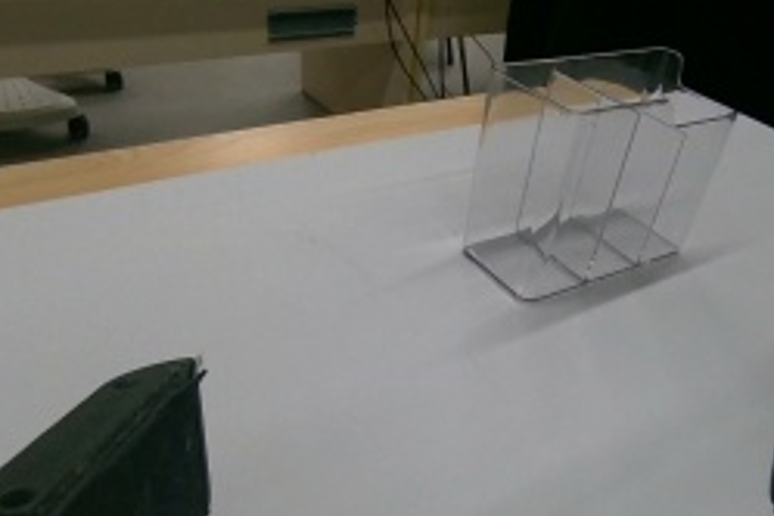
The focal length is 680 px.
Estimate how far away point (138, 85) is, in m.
1.950
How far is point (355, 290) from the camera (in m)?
0.341
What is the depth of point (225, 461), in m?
0.251
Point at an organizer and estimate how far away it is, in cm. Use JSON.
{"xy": [595, 172], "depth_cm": 30.9}
